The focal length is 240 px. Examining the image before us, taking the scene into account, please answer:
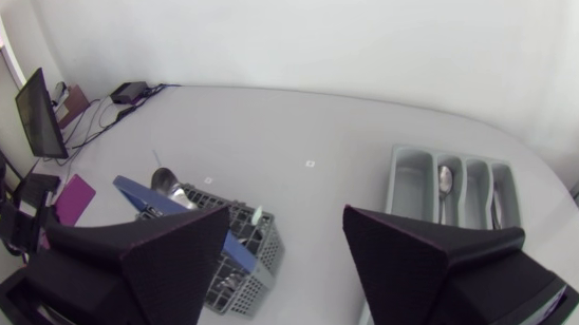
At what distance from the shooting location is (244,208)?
0.330 meters

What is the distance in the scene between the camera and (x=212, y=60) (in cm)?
77.1

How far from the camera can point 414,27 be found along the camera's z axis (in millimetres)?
448

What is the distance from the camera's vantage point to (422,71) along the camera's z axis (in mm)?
522

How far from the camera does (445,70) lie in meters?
0.487

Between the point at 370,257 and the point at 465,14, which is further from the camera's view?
the point at 465,14

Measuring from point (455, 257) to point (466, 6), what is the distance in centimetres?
59.7

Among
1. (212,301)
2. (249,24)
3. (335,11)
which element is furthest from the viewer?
(249,24)

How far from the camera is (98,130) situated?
84.1cm

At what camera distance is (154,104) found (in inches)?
33.73

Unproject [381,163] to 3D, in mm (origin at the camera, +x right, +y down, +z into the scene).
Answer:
(197, 3, 488)

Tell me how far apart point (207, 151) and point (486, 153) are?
71.2 centimetres

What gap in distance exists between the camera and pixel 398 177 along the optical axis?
45.0cm

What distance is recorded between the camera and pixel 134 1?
649mm

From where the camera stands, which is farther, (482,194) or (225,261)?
(482,194)

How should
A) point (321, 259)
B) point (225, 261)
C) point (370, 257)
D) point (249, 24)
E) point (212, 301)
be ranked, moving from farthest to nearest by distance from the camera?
point (249, 24) > point (321, 259) > point (225, 261) > point (212, 301) > point (370, 257)

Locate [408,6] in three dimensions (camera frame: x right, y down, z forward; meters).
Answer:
(0.275, -0.354, 0.416)

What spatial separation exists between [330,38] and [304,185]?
386 mm

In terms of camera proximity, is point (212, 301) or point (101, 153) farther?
point (101, 153)

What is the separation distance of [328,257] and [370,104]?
1.413 feet

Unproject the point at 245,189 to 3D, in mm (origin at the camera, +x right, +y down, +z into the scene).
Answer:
(-93, 58, 502)

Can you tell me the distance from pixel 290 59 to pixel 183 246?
67.9cm

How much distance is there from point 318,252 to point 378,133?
0.319m
